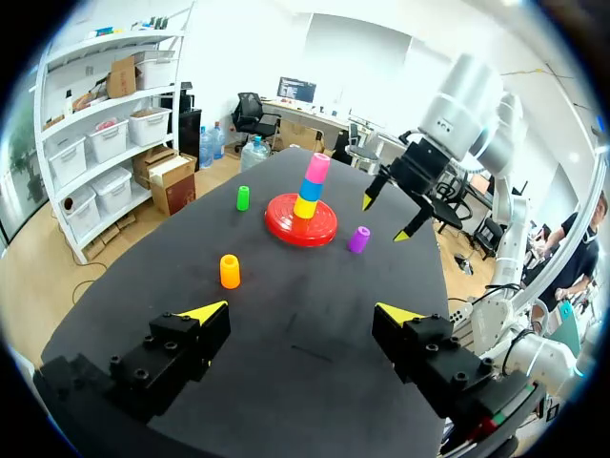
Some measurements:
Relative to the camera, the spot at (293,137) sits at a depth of 1.747 m.
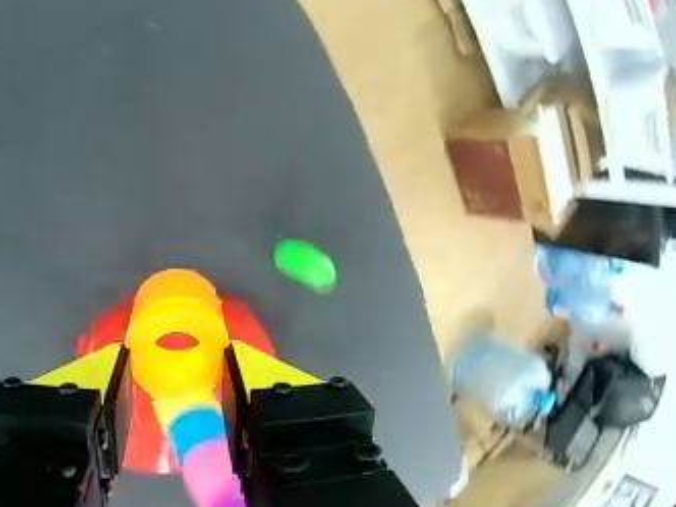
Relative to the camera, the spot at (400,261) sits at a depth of 0.441 m.
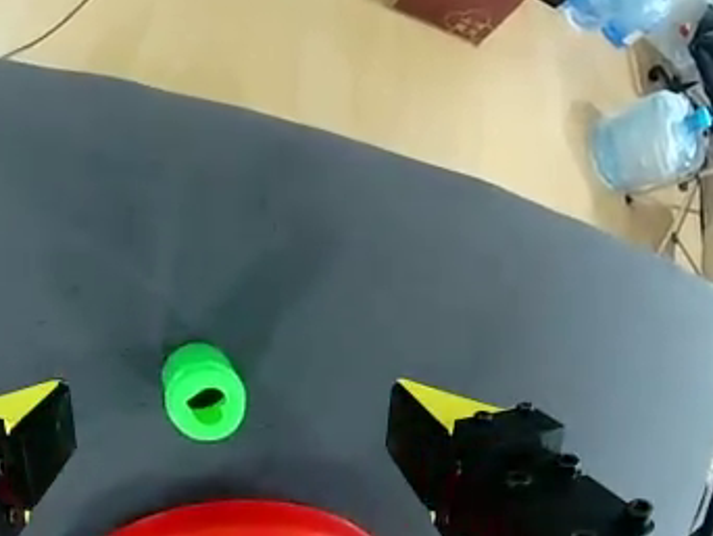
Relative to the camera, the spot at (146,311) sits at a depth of 0.162 m.
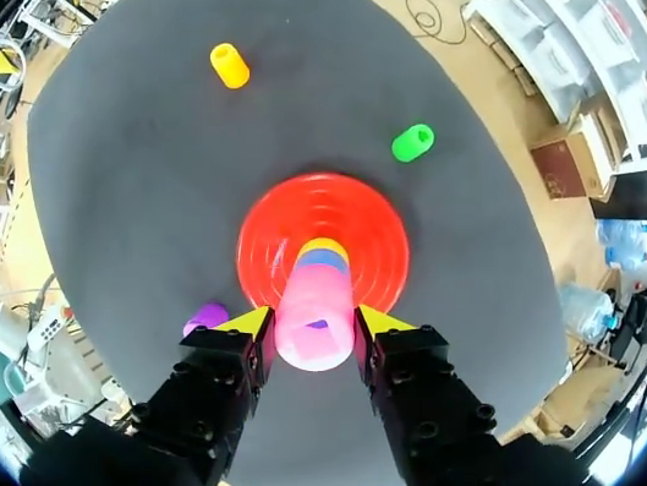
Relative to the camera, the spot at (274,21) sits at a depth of 0.234 m.
